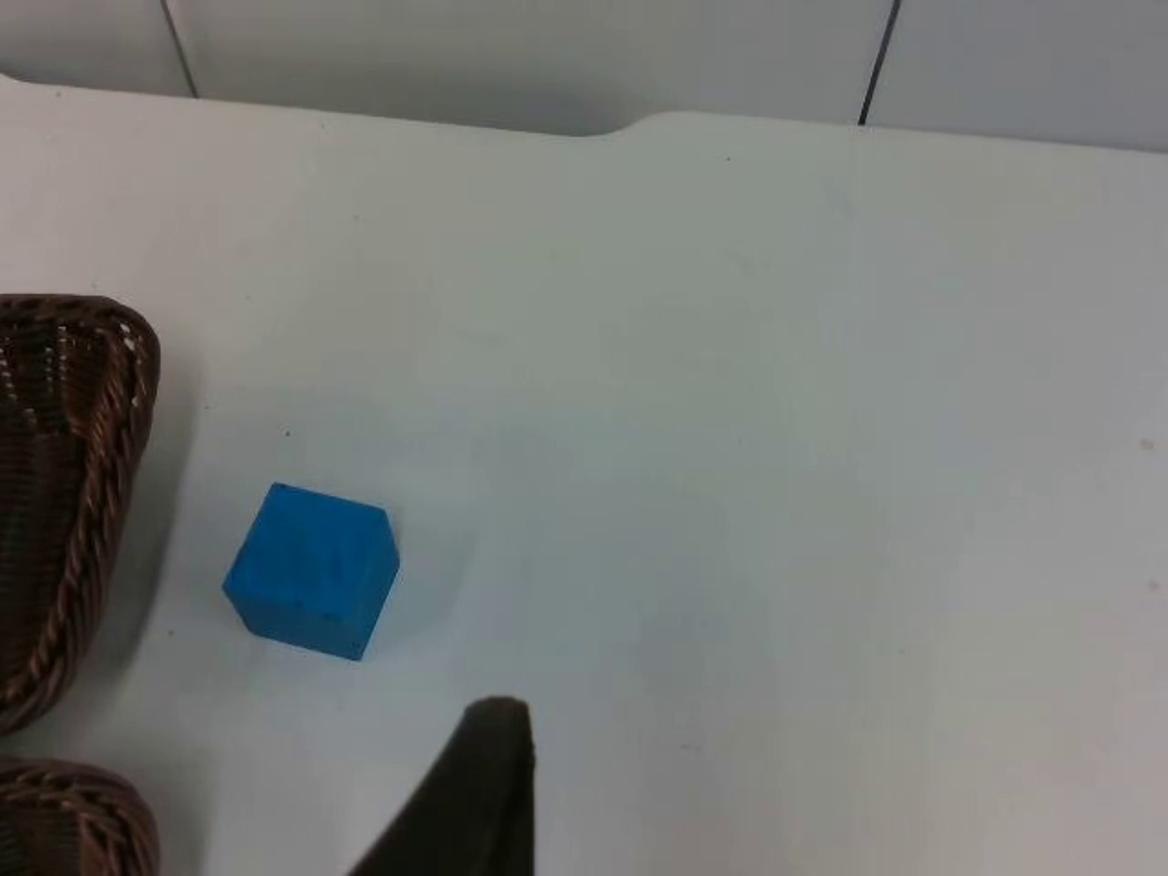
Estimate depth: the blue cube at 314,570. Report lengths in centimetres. 43.3 centimetres
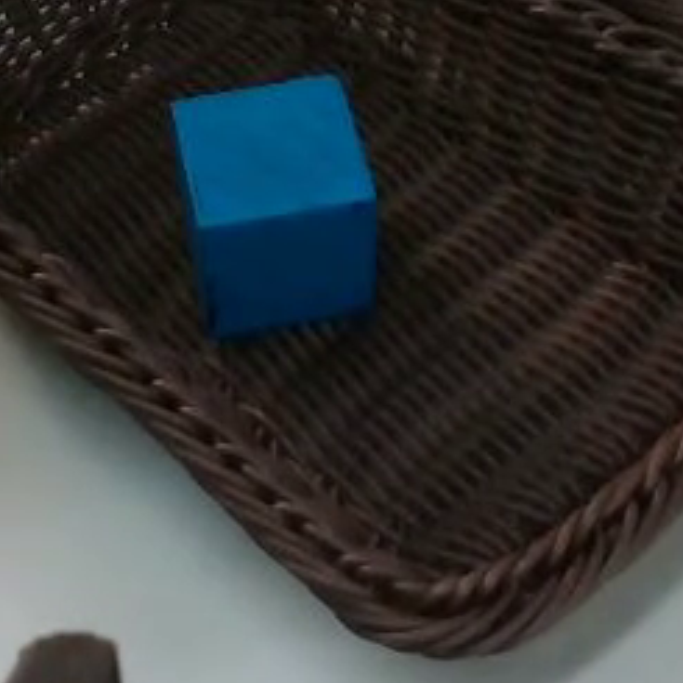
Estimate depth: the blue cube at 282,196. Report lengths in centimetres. 45.1 centimetres
